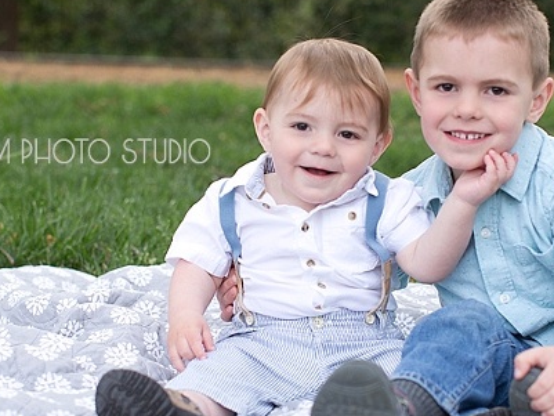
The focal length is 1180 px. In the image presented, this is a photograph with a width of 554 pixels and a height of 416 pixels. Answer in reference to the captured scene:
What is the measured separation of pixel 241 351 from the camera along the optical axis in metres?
2.59

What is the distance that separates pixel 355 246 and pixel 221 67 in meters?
9.06

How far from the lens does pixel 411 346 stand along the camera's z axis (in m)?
2.38

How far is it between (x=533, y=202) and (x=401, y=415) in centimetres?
68

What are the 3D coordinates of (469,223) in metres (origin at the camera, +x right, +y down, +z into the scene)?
(0.40, 0.03, 2.45)

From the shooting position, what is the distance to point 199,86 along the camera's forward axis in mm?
7833

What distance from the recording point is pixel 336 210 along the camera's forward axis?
266 cm

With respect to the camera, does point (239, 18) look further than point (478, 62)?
Yes

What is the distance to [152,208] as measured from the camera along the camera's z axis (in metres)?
4.27

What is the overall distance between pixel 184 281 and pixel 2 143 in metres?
3.40

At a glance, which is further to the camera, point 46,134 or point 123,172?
point 46,134

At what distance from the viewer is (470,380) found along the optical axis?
2.29 metres

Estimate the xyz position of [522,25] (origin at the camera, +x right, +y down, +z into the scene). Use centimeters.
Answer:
(51, -38, 242)

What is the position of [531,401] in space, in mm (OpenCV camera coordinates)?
(470, 358, 2179)

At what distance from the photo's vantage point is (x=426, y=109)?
2.49 metres

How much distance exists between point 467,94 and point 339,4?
37.7ft

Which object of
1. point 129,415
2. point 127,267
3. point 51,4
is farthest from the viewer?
point 51,4

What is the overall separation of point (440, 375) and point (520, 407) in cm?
16

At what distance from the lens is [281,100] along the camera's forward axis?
8.50 feet

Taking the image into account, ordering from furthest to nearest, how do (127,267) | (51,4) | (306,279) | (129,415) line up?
(51,4)
(127,267)
(306,279)
(129,415)

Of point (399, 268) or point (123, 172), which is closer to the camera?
point (399, 268)

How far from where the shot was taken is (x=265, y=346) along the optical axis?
2608 mm

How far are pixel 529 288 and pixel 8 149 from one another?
357 cm
